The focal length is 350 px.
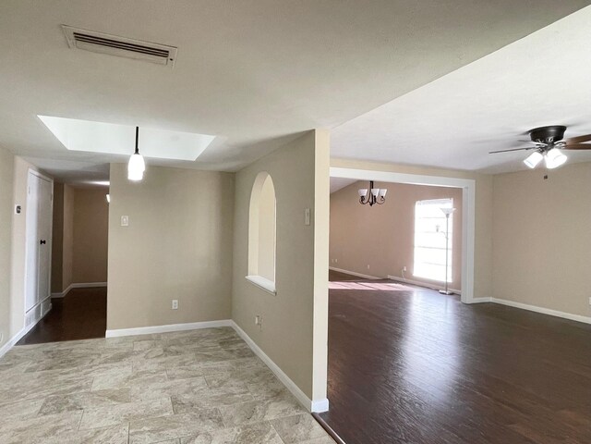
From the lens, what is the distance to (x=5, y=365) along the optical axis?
132 inches

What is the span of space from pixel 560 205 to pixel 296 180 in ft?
16.1

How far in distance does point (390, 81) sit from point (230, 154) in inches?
86.5

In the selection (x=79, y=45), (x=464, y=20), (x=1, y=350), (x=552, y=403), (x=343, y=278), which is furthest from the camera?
(x=343, y=278)

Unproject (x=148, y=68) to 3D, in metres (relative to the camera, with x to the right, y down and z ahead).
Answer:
(-0.71, -0.73, 1.68)

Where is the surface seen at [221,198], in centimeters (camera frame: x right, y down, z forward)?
(-103, -33, 485)

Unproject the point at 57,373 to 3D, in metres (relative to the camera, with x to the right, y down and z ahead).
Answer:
(-2.19, 1.39, 3.22)

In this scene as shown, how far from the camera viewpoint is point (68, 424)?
2404 millimetres

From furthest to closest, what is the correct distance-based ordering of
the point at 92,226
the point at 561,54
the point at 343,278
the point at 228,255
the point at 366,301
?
the point at 343,278 → the point at 92,226 → the point at 366,301 → the point at 228,255 → the point at 561,54

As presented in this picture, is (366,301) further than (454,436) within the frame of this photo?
Yes

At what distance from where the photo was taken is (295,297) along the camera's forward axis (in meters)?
2.92

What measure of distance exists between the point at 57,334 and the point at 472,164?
634cm

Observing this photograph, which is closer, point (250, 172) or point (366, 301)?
point (250, 172)

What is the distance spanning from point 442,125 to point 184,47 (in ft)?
9.14

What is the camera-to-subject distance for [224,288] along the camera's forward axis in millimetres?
4883

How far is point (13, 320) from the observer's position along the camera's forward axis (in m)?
3.92

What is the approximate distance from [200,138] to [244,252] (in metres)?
1.47

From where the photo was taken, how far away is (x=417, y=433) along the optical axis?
7.63ft

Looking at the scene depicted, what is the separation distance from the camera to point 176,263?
466 centimetres

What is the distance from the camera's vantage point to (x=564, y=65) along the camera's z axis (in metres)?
2.17

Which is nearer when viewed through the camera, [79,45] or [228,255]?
[79,45]

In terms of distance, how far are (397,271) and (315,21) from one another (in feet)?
27.7

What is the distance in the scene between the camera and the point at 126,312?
440cm
